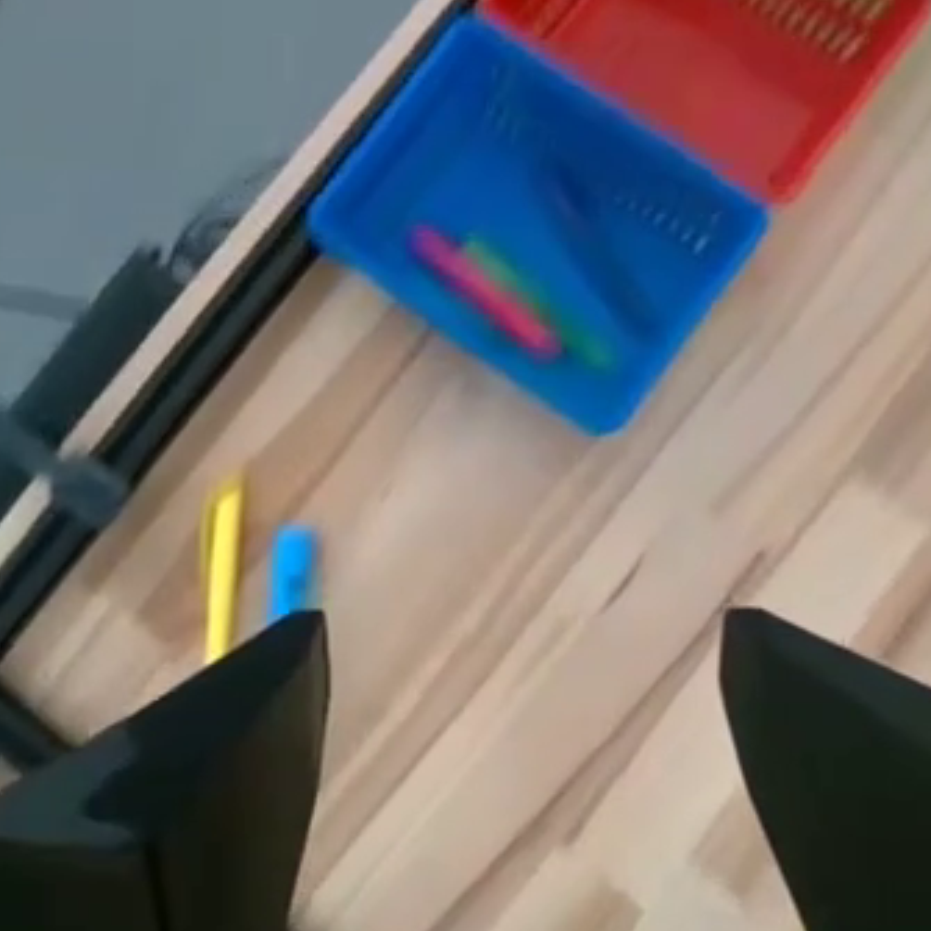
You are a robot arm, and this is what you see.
> Which way should the gripper move sideways to line up with the blue marker near 290,571, left or right?
left
> left or right: gripper position relative to the green marker near 540,307 in the image?
left
> Keeping the yellow marker near 223,562 where it is, which way must the green marker near 540,307 be moved to reach it, right or left?
left
> Picture the gripper moving 0.11 meters forward the way it points: would its fingertips end up past the yellow marker near 223,562?
no
